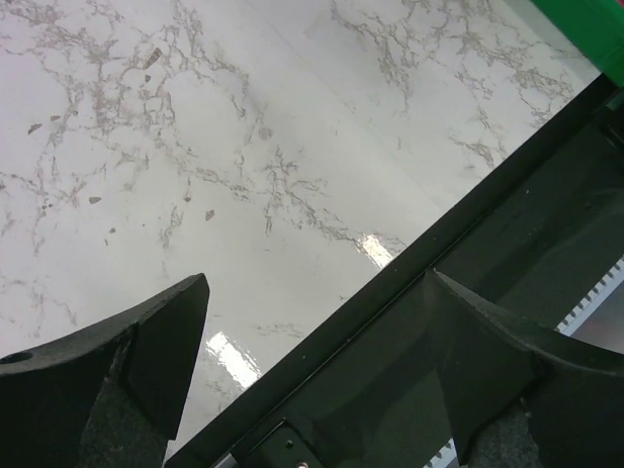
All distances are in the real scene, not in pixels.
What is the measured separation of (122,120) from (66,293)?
165 mm

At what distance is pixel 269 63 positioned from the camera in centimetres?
39.0

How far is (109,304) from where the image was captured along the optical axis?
0.34 metres

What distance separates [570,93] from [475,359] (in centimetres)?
41.3

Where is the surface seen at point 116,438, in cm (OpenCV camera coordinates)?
(-4.1, 4.3, 8.3)

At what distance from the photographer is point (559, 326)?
0.35 meters

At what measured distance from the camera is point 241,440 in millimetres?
326

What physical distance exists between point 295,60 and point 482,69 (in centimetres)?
19.1

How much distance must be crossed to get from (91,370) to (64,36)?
0.43 meters

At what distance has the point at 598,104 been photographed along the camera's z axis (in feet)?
1.31

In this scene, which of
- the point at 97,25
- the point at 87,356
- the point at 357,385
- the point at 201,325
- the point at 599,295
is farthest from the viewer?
the point at 97,25

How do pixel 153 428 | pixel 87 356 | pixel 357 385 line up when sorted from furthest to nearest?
pixel 357 385 > pixel 153 428 > pixel 87 356

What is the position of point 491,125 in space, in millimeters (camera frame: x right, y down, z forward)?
(178, -107, 388)

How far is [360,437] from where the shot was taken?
32.7cm

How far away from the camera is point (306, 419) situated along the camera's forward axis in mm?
329

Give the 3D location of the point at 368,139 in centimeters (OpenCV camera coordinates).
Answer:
(5.4, -9.0, 38.0)

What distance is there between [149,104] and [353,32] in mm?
214

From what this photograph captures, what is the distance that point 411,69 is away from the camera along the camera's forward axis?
15.58 inches

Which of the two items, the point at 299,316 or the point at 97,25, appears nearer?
the point at 299,316

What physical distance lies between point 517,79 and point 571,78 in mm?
59

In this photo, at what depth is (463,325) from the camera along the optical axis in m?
0.11

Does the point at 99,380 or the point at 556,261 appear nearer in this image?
the point at 99,380

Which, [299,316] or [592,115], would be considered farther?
[592,115]
